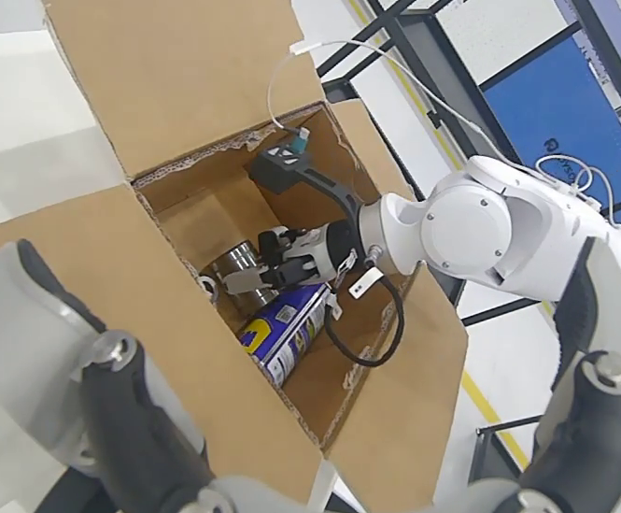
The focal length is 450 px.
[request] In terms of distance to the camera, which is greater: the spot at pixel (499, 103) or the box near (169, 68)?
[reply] The spot at pixel (499, 103)
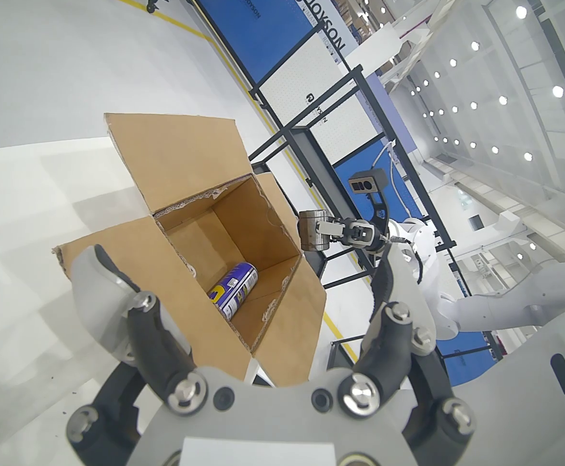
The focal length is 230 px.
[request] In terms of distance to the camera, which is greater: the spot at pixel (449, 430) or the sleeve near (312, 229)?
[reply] The sleeve near (312, 229)
